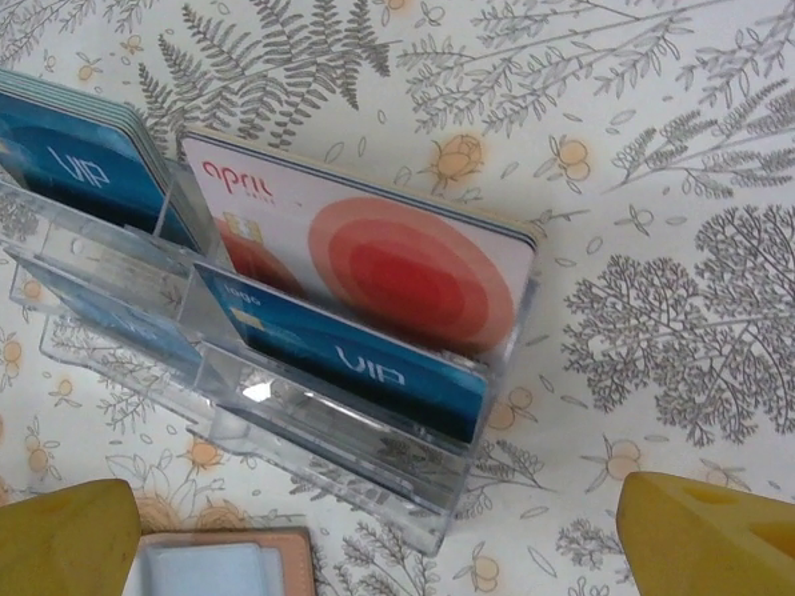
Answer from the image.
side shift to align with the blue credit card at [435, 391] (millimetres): right by 16
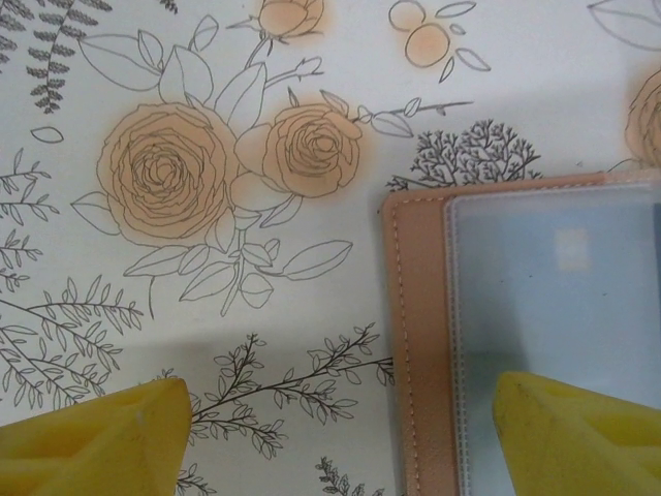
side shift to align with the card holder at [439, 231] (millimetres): right by 25
